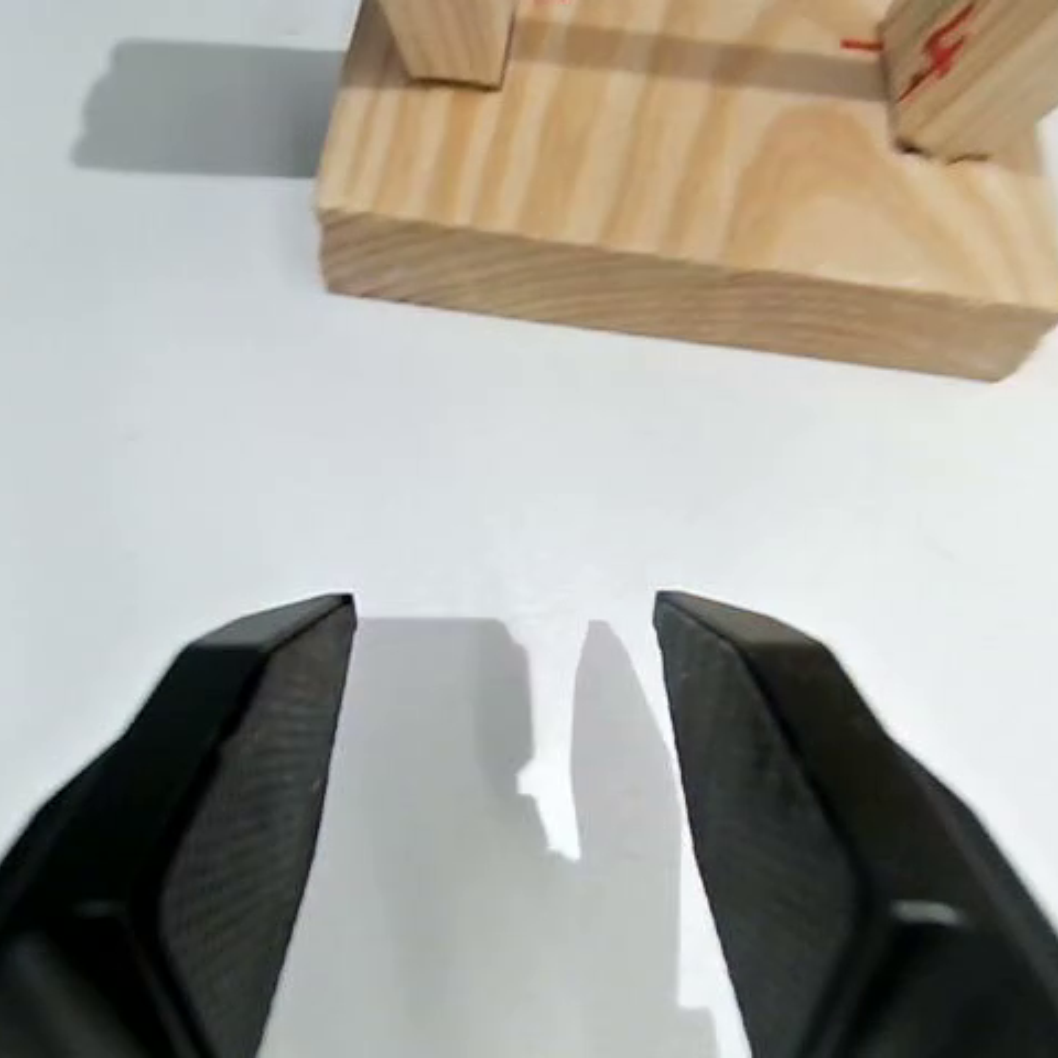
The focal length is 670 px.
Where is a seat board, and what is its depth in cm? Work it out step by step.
Position in the image: (682, 245)
Edge pixels: (334, 111), (1051, 206)
Span in the image = √((1051 − 334)² + (206 − 111)²) = 723 px
True span ≈ 15.1 cm
Depth = focal length × true span / span in the image = 670 × 15.1 / 723 = 14.0 cm
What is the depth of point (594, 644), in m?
0.13
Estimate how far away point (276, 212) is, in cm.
15.6
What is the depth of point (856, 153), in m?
0.14
